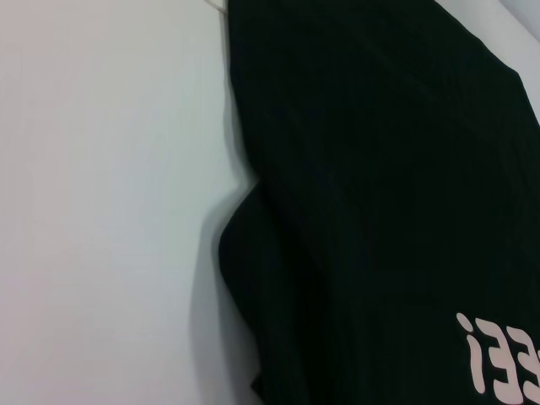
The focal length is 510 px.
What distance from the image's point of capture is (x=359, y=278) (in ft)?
0.887

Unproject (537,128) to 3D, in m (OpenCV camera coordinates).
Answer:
(0.346, -0.097, 0.656)

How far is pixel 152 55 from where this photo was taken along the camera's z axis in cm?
25.3

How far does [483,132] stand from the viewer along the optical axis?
1.696 ft

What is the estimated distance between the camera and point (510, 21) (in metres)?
0.900

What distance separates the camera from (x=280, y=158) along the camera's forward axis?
270 millimetres

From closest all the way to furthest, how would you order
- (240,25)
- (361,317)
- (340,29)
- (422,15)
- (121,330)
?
1. (121,330)
2. (361,317)
3. (240,25)
4. (340,29)
5. (422,15)

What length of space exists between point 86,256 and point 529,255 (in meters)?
0.390

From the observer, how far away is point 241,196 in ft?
0.811

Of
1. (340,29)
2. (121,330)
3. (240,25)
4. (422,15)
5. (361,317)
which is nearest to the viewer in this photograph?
(121,330)

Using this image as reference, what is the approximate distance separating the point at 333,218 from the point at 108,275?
12.8 centimetres

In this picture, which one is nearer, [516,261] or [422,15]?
[516,261]

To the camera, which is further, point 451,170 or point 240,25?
point 451,170

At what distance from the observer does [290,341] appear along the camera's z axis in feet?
0.710

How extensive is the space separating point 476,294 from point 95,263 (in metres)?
0.265

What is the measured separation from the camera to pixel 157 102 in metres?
0.240

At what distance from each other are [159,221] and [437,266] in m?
0.201

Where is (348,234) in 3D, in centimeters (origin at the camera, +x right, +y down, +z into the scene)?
(4.7, 1.6, 28.3)

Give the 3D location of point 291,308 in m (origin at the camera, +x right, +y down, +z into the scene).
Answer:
(0.012, 0.045, 0.225)

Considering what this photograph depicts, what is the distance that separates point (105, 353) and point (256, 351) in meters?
0.064

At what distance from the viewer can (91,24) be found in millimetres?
235

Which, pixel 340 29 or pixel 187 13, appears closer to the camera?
pixel 187 13

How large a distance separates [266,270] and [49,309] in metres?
0.093
